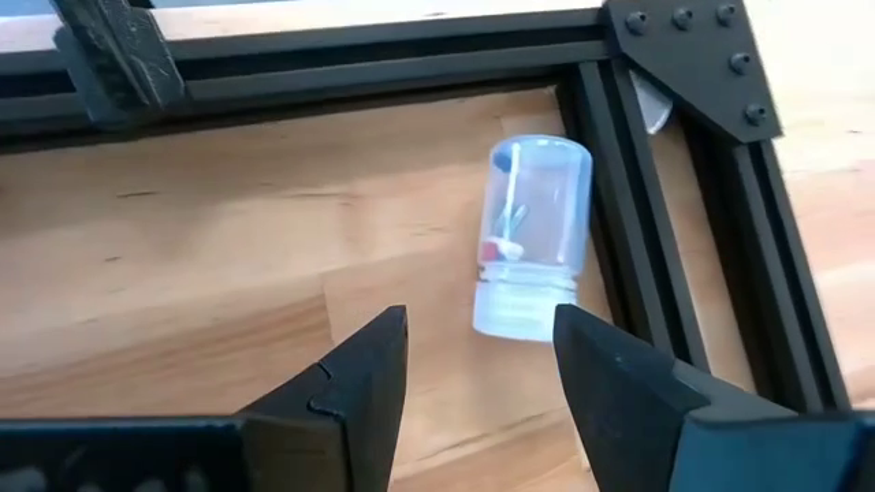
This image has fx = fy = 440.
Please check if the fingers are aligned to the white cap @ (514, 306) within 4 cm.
yes
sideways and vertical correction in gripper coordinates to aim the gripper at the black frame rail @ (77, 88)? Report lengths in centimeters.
left by 11 cm, up by 5 cm
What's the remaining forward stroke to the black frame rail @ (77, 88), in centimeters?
3 cm
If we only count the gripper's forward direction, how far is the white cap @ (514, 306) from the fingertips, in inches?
1 in
